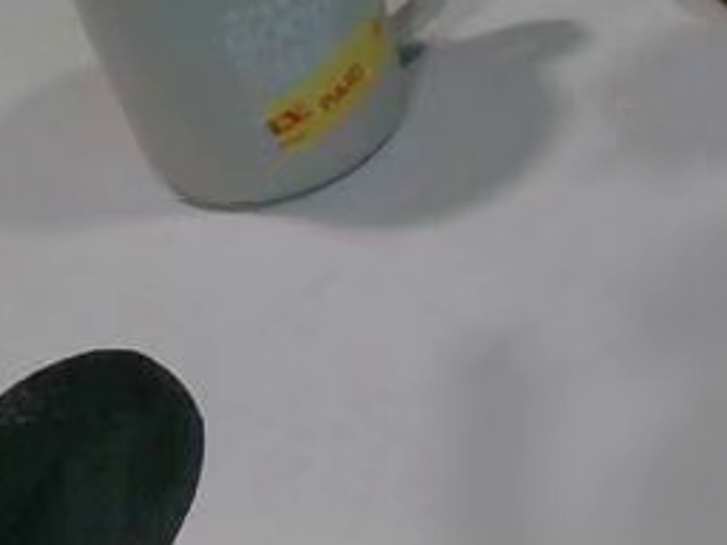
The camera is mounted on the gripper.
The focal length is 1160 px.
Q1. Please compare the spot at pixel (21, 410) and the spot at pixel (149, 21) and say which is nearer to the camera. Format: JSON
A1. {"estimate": "spot at pixel (21, 410)"}

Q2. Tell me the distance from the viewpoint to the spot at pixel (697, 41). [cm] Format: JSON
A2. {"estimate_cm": 32.4}

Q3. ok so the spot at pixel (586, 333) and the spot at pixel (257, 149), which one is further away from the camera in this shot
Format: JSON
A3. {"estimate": "spot at pixel (257, 149)"}

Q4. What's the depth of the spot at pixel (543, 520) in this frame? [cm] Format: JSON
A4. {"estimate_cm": 22.4}

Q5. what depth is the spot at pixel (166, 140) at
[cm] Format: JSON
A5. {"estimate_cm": 30.8}

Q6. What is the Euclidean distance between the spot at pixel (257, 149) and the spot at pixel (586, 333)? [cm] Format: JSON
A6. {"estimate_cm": 9.9}

